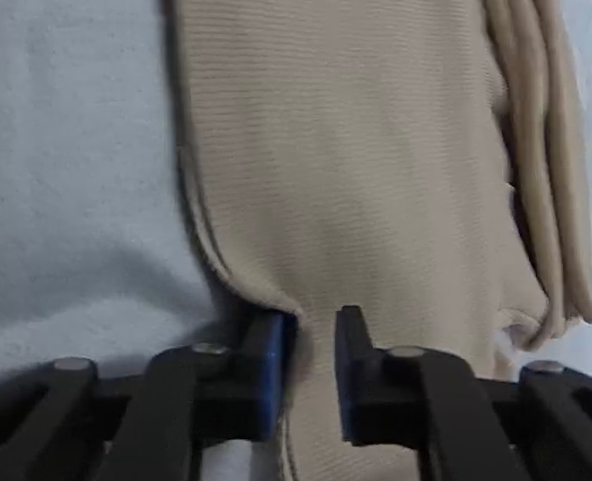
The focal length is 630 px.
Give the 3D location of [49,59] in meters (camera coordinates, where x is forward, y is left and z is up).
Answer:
(0.115, 0.049, 0.034)

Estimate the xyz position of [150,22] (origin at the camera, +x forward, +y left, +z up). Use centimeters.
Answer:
(13.5, 3.3, 4.9)

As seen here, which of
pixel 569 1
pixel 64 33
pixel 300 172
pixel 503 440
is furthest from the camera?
pixel 569 1

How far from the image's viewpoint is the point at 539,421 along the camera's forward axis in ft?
0.260

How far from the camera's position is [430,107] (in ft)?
0.772

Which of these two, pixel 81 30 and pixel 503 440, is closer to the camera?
pixel 503 440

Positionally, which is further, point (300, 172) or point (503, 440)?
point (300, 172)

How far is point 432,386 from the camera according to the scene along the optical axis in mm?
87

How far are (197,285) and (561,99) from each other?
0.876 ft

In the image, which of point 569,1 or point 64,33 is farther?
point 569,1

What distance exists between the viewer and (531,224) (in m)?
0.331

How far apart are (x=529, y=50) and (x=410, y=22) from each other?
0.402 ft

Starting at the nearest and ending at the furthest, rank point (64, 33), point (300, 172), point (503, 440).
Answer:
point (503, 440) < point (64, 33) < point (300, 172)

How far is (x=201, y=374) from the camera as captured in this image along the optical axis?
0.096 metres

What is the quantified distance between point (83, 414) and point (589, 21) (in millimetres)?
852

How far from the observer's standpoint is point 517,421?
87 millimetres

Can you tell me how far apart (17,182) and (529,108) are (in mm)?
282

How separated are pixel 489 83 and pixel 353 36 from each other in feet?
0.447

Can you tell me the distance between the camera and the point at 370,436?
9.5 centimetres

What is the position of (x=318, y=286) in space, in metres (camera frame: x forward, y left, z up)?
(0.170, -0.006, -0.012)

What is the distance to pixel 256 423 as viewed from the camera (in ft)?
0.314

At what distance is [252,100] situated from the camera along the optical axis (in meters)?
0.157

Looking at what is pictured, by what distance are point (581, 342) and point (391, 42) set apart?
0.420 metres
